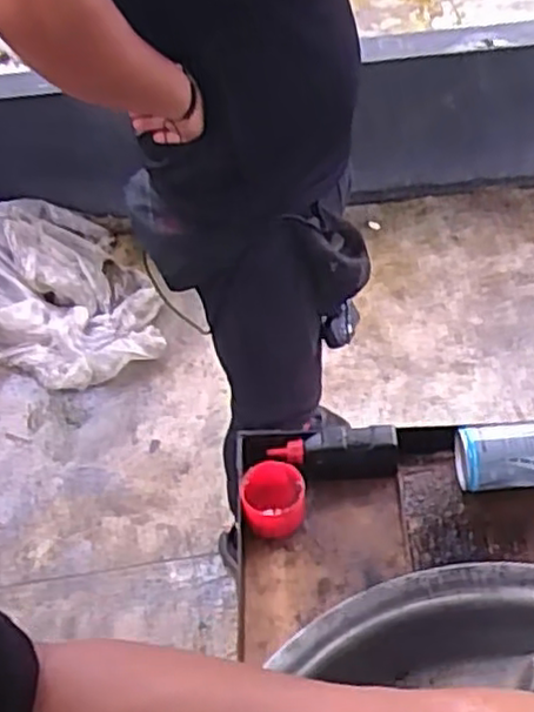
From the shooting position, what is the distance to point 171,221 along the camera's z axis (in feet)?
3.810

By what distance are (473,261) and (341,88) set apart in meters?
1.178

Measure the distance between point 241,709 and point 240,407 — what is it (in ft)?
3.323

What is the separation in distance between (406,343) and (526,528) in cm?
123.2

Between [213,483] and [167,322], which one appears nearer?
[213,483]

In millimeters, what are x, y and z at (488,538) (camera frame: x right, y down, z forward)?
(225, 186, 796)

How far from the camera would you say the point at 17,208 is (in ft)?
7.227

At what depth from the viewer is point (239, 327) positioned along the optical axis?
4.122 ft

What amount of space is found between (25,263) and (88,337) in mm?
276

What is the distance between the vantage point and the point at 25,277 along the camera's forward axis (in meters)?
2.106

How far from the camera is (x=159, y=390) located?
6.489 feet

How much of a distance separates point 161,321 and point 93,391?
251 millimetres

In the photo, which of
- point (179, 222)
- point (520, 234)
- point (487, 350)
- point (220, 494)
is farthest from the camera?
point (520, 234)

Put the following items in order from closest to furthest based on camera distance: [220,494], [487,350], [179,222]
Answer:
1. [179,222]
2. [220,494]
3. [487,350]

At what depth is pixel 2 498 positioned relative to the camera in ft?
5.935

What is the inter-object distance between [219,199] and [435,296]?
1.127 m

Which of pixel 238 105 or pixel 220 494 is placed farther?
pixel 220 494

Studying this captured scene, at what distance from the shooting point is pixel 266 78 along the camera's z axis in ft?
3.237

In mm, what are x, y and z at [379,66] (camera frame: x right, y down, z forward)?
(295, -760, 2063)

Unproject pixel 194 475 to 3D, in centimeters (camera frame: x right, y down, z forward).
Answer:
(-16.3, 27.0, 179.3)

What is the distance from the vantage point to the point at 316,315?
3.996ft

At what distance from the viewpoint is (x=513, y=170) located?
2274 mm

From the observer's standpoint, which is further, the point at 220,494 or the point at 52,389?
the point at 52,389
